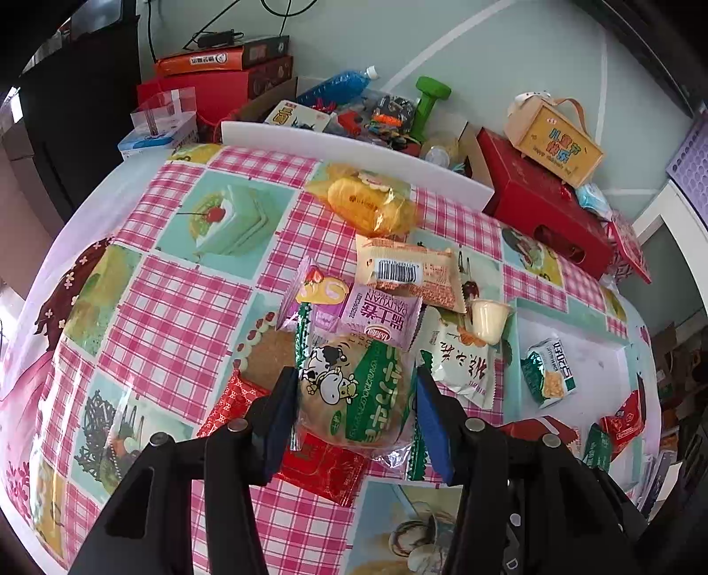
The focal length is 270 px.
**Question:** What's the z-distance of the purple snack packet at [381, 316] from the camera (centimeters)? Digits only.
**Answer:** 19.2

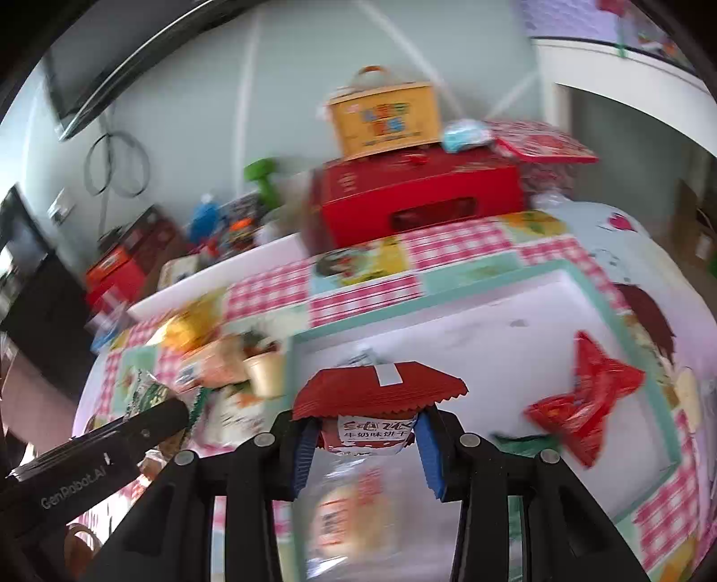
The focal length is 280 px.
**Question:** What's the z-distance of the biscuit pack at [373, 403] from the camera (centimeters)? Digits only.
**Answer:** 8.5

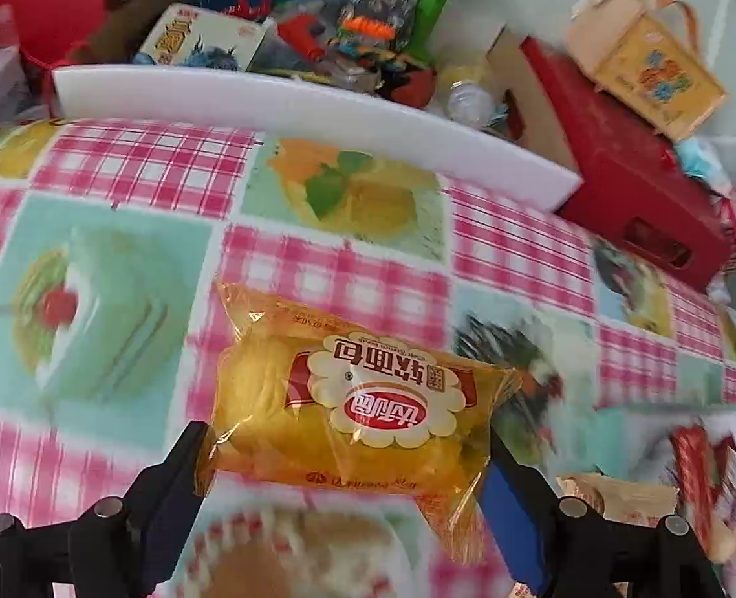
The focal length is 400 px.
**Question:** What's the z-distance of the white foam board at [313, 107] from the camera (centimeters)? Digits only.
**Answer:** 23.0

